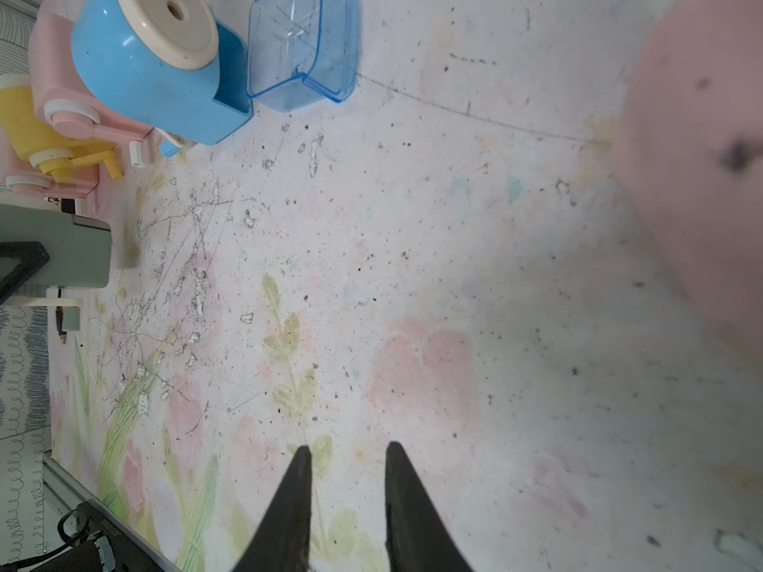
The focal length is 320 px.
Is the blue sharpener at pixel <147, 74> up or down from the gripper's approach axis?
The gripper should go up.

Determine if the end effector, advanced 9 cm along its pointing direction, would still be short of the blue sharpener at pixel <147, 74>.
yes

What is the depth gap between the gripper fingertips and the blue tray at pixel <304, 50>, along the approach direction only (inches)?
About 6.5 in, forward only.

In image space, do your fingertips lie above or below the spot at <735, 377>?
In the frame, the fingertips are below the spot at <735, 377>.

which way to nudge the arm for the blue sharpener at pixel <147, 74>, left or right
From what I can see, left.

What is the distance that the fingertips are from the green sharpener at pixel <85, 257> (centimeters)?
29.8 cm in a straight line.

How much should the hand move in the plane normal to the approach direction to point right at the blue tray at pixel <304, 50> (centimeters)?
Shift 2.6 cm to the left and 11.7 cm up.

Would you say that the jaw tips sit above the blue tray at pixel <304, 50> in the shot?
No.

